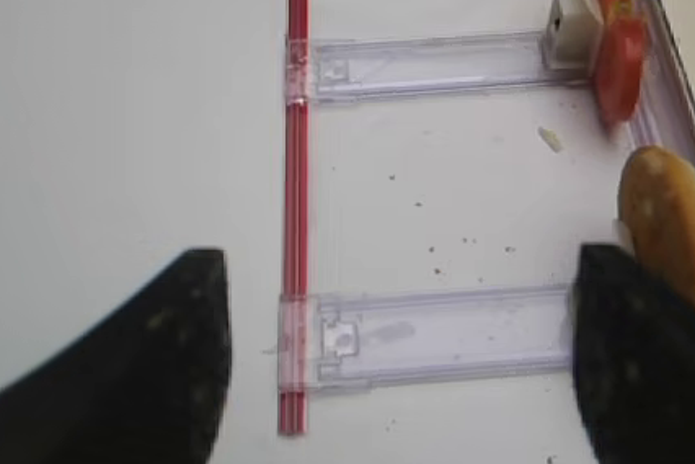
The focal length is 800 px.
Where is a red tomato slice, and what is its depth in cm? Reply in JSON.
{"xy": [622, 48], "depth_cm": 34.6}
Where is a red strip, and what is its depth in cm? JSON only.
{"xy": [296, 139], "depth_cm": 38.7}
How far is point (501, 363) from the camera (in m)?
0.325
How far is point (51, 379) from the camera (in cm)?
8.0
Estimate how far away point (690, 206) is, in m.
0.261
